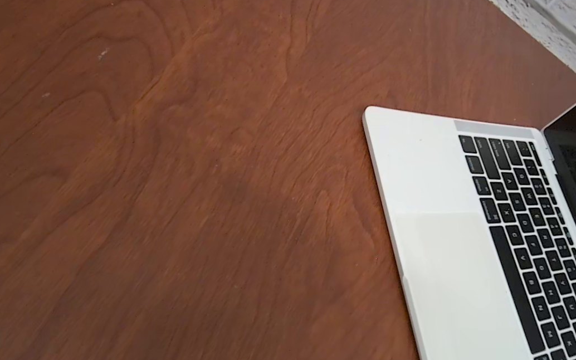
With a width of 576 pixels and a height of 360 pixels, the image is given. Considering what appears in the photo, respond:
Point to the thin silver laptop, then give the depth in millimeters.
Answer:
[449,272], 233 millimeters

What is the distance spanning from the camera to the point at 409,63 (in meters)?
0.327

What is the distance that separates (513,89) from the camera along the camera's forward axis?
36.6 centimetres

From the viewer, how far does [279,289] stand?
20.7cm

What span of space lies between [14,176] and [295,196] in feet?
0.435

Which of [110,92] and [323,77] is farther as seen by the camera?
[323,77]

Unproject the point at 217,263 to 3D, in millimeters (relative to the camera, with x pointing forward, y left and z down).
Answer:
(206, 35, 42)

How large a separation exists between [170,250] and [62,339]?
0.053 meters

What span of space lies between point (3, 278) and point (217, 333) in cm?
8.9

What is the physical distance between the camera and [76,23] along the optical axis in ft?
0.814

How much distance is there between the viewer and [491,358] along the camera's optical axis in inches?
8.37

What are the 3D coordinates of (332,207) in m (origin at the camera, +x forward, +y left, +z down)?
(0.238, -0.030, 0.017)

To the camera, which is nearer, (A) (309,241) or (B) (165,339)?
(B) (165,339)

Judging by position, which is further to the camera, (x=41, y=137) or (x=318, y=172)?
(x=318, y=172)

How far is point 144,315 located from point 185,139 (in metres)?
0.093

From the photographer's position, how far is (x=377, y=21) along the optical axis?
0.339 metres

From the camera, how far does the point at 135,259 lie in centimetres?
19.7

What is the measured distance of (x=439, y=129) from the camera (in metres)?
0.293
